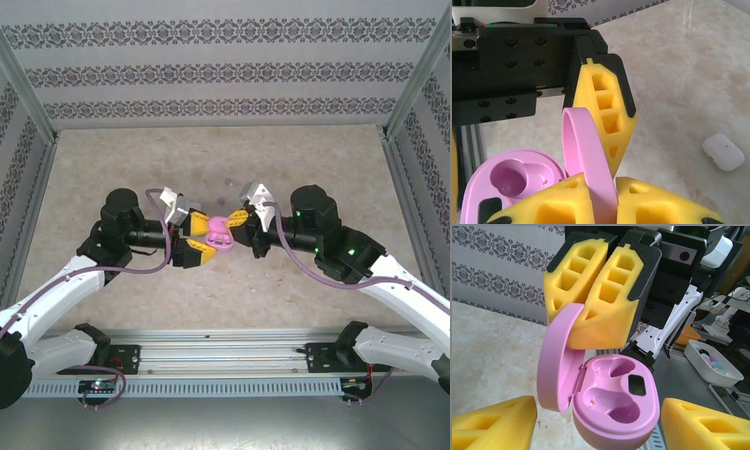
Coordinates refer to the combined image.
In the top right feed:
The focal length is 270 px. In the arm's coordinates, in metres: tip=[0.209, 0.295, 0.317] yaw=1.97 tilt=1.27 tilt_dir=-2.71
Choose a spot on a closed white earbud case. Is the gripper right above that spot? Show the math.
Closed white earbud case: pixel (723, 151)
Where the gripper would land: (608, 188)
Error right in the picture ≈ 0.153 m
Error up in the picture ≈ 0.187 m
Picture right, in the arm's axes = (cos(yaw), sin(yaw)) = (cos(1.97), sin(1.97)) = (-0.389, 0.921)
Picture up, in the arm's axes = (-sin(yaw), cos(yaw)) = (-0.921, -0.389)
Move = error right · picture right + error up · picture up = 0.153 · (-0.389, 0.921) + 0.187 · (-0.921, -0.389) = (-0.232, 0.068) m
Target = tip + move = (0.209, 0.295) + (-0.232, 0.068) = (-0.023, 0.363) m
Distance to move = √((-0.232)² + 0.068²) = 0.242 m
Lined up (within 0.02 m)? 0.242 ≥ 0.02, so no
